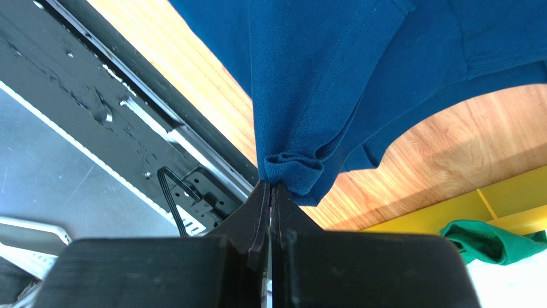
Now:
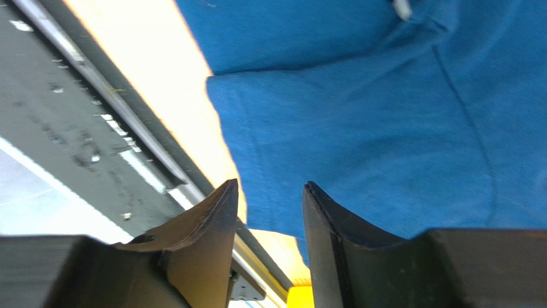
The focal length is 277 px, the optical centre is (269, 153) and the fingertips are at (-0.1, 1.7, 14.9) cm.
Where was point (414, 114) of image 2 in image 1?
out of view
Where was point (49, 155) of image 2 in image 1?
[81, 126]
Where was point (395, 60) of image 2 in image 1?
out of view
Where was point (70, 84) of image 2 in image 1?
[76, 44]
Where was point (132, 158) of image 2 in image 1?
[135, 106]
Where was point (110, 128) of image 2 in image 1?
[111, 77]
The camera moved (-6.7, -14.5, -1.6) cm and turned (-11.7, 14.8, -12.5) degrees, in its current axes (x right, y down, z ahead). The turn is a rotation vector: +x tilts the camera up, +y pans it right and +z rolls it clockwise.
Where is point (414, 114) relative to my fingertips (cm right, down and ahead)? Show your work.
In image 1: out of view, so can't triangulate
Depth ≈ 17.2 cm
Right of the camera = (x − centre x) × depth ÷ focal length = (414 − 269) × 17.2 ÷ 277 = 9.0 cm
Down from the camera = (y − centre y) × depth ÷ focal length = (114 − 153) × 17.2 ÷ 277 = -2.4 cm
Offset = (right, down, depth) − fingertips = (9.0, -2.4, 17.2) − (-0.1, 1.7, 14.9) = (9.1, -4.1, 2.3) cm
Between the fingers? no
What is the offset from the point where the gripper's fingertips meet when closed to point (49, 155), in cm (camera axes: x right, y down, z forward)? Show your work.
In image 1: (81, 126)
Lens distortion: small
Without the rotation = (81, 126) rotated by (11.7, -14.8, 12.5) degrees = (-46, -13)
Shift in y = -13 − 155 = -168 px
Pixels from centre = -13 − 153 = -166 px
Depth = (focal length × move down − pixels from centre × move ahead) ÷ shift = (277 × (-14.5) − (-166) × (-1.6)) ÷ (-168) = (-4016.5 − 265.6) ÷ (-168) = -4282.1 ÷ (-168) = 25.5 cm
Right of the camera ≈ -20.6 cm
Down from the camera ≈ 0.2 cm
Offset = (right, down, depth) − fingertips = (-20.6, 0.2, 25.5) − (-0.1, 1.7, 14.9) = (-20.5, -1.5, 10.6) cm
Between the fingers? no
